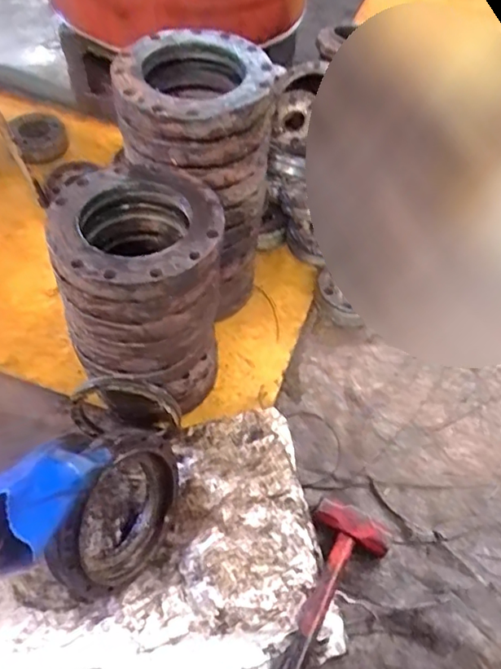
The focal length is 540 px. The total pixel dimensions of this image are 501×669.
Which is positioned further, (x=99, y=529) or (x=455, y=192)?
(x=455, y=192)

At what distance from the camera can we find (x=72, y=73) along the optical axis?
3.686 ft

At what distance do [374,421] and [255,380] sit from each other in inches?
7.92

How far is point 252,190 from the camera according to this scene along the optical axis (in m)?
0.761

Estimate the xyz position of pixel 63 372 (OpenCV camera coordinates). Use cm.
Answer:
(-31.0, 6.3, 89.7)

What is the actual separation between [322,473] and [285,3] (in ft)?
2.963

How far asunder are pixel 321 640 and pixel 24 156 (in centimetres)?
96.9

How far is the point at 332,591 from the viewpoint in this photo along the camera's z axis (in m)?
0.709

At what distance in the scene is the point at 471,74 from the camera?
53.73 inches

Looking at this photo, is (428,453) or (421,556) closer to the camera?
(421,556)

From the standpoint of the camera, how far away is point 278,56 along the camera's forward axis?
120.9 centimetres

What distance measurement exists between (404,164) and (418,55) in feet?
1.391

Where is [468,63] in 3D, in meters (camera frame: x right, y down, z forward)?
(0.549, -0.685, 1.372)

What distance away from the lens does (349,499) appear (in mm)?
801

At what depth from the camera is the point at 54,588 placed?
2.265 feet

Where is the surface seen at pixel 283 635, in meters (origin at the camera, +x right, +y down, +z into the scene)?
(0.042, 0.384, 0.690)

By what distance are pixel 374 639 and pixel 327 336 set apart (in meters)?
0.468

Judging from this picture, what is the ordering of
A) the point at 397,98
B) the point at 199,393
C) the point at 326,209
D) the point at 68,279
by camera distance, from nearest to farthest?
the point at 68,279
the point at 199,393
the point at 326,209
the point at 397,98

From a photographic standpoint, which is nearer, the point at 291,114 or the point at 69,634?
the point at 69,634

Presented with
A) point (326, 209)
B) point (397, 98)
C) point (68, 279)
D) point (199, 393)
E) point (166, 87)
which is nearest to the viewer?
point (68, 279)

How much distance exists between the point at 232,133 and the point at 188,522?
0.520m

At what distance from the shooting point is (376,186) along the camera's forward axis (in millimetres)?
1022

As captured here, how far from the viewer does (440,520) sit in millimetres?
788
